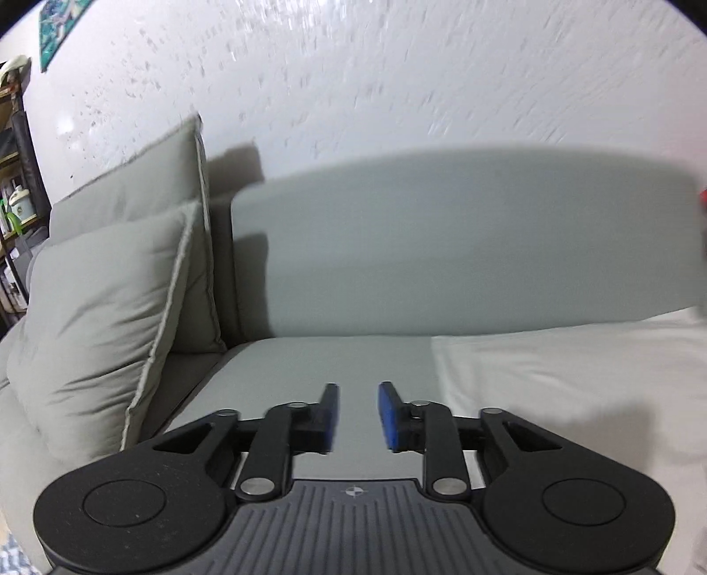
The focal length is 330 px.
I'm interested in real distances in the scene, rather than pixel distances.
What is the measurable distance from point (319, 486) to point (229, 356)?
584 millimetres

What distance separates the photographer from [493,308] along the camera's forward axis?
45.9 cm

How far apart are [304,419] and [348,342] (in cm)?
45.2

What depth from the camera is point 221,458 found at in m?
0.07

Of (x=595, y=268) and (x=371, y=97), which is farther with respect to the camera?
(x=371, y=97)

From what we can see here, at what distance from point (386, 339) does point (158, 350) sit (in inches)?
14.39

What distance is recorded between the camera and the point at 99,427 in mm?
378

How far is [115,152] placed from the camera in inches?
30.36

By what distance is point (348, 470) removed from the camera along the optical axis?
331mm

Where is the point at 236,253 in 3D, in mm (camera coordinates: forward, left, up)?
(619, 225, 101)

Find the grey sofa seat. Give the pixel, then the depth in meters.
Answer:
(327, 358), 0.520 meters

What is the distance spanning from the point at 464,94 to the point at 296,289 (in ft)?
1.50

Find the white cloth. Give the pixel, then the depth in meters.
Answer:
(570, 376), 0.350 meters

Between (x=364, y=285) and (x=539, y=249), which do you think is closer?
(x=539, y=249)

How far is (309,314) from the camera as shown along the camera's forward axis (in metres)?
0.58

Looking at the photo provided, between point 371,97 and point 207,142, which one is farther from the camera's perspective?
point 207,142

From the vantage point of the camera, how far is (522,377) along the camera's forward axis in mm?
377

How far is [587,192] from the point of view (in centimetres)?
36.1

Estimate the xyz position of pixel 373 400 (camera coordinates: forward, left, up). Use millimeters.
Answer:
(418, -29, -123)
